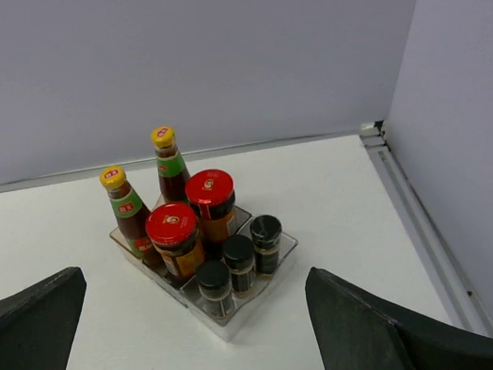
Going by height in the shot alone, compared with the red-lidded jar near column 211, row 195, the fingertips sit lower.
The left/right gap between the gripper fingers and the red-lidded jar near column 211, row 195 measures 2.2 centimeters to the right.
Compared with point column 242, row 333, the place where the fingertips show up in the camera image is higher.
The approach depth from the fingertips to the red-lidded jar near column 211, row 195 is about 26.2 centimeters.
